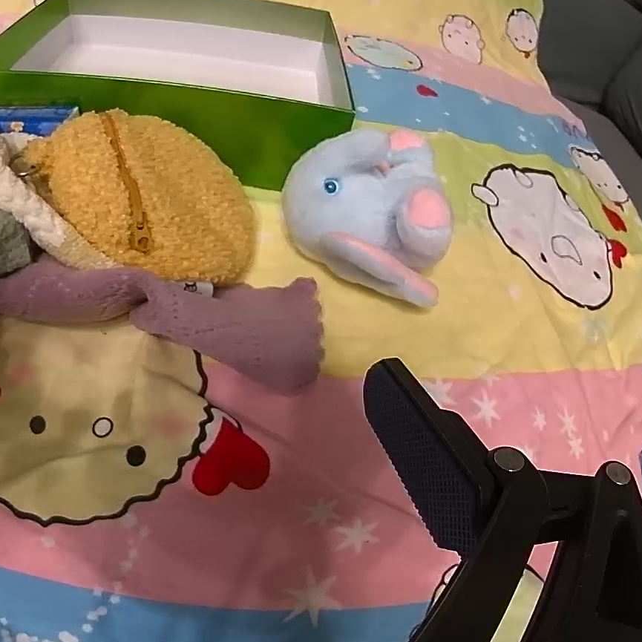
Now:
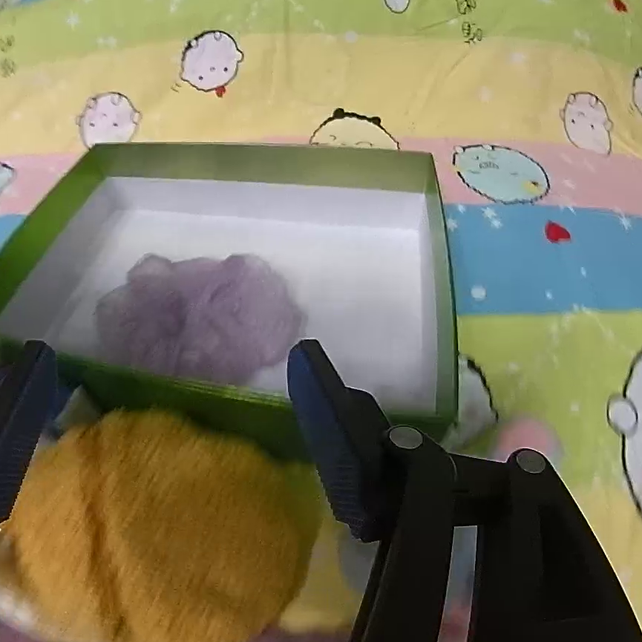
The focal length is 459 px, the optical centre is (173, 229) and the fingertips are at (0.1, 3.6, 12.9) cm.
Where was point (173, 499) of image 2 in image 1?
[166, 150]
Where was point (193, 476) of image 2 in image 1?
[177, 143]
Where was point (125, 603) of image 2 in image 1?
[145, 201]
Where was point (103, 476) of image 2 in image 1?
[117, 128]
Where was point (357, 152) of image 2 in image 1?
[274, 4]
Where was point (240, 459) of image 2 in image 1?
[206, 145]
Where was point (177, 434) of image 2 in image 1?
[161, 123]
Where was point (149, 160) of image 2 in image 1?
[108, 2]
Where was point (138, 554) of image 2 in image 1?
[149, 173]
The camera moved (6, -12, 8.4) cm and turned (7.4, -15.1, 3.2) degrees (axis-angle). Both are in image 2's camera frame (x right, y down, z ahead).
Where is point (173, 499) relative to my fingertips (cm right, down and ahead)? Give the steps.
Match in image 1: (166, 150)
Lens distortion: too large to triangulate
Depth by eye ≈ 16.0 cm
Right of the camera ≈ 0.0 cm
Down from the camera ≈ 10.8 cm
From the fingertips = (right, down, depth) - fingertips = (0.0, 10.8, 16.0) - (0.1, 3.6, 12.9) = (-0.1, 7.2, 3.1) cm
Between the fingers? no
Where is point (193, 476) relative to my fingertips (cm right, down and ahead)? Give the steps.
Match in image 1: (177, 143)
Lens distortion: too large to triangulate
Depth by eye ≈ 17.0 cm
Right of the camera ≈ 0.8 cm
Down from the camera ≈ 10.2 cm
From the fingertips = (right, down, depth) - fingertips = (0.8, 10.2, 17.0) - (0.1, 3.6, 12.9) = (0.7, 6.6, 4.1) cm
Between the fingers? no
